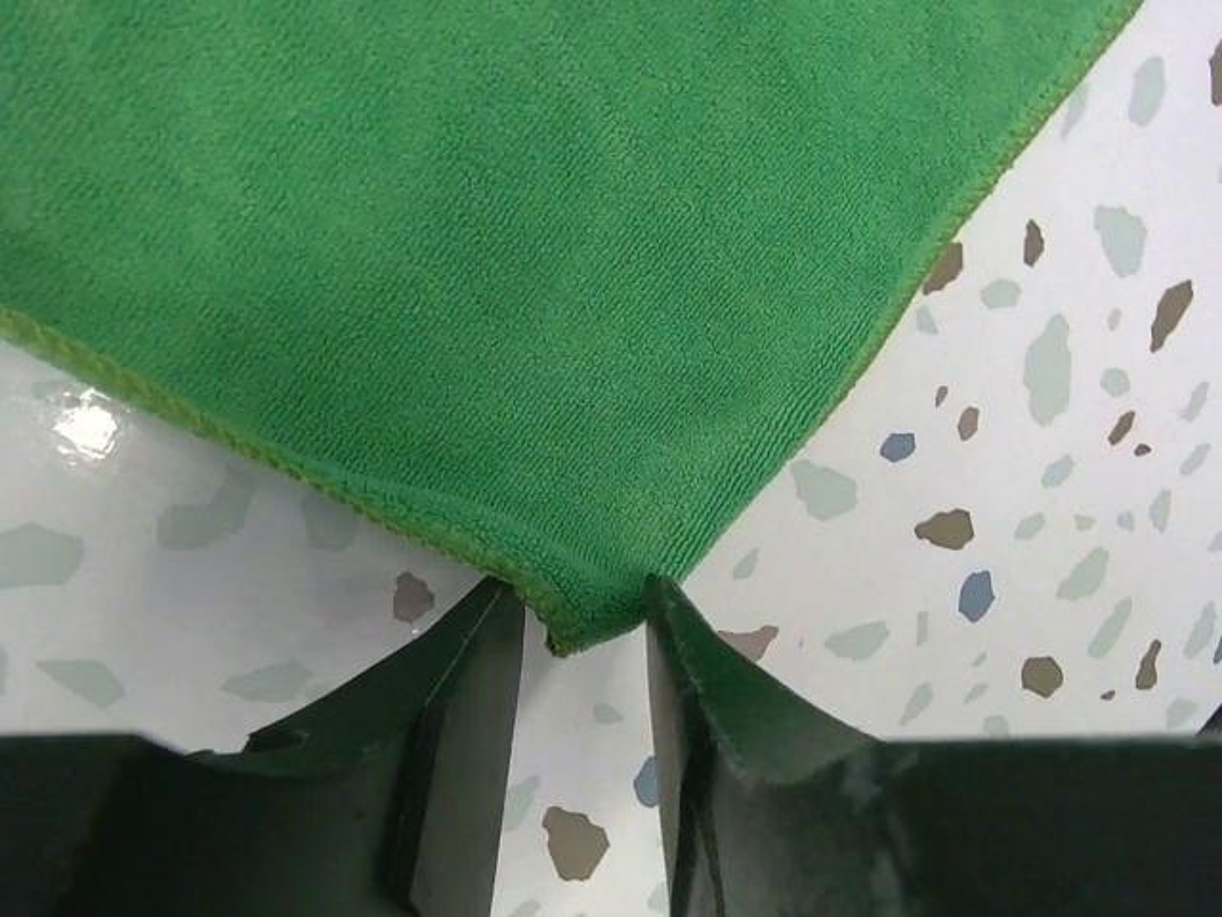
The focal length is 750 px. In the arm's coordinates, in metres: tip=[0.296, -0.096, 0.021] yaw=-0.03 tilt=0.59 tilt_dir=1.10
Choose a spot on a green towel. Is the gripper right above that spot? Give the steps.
Green towel: at (527, 276)
Going straight down, the gripper lands at: (582, 587)
Gap right in the picture ≈ -0.009 m
Gap up in the picture ≈ 0.060 m
Picture right, in the arm's axes = (cos(yaw), sin(yaw)) = (cos(-0.03), sin(-0.03)) = (1.000, -0.030)
Picture up, in the arm's axes = (-sin(yaw), cos(yaw)) = (0.030, 1.000)
Move = gap right × picture right + gap up × picture up = -0.009 × (1.000, -0.030) + 0.060 × (0.030, 1.000) = (-0.007, 0.060) m
New position = tip + move = (0.296, -0.096) + (-0.007, 0.060) = (0.289, -0.036) m
Length of the move = √((-0.007)² + 0.060²) = 0.060 m
Lined up (within 0.02 m)? 0.060 ≥ 0.02, so no
